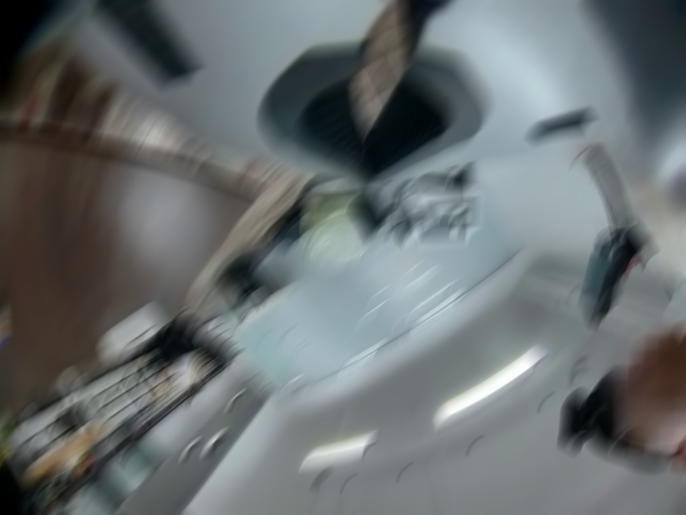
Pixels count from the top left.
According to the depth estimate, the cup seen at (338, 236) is 7 in from the camera.
